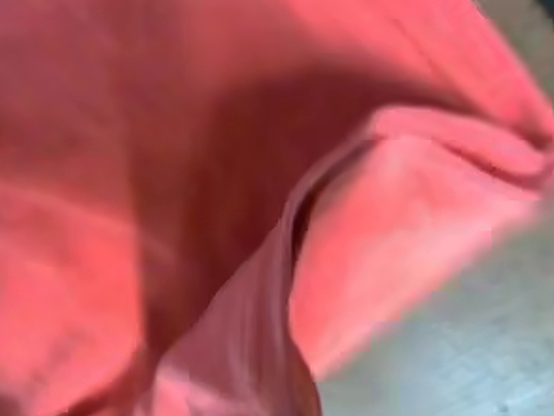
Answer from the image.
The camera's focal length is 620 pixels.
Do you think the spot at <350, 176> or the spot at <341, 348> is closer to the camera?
The spot at <350, 176>
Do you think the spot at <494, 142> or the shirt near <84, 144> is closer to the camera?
The spot at <494, 142>
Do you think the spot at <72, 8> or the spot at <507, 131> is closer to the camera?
The spot at <507, 131>
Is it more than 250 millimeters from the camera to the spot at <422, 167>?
No
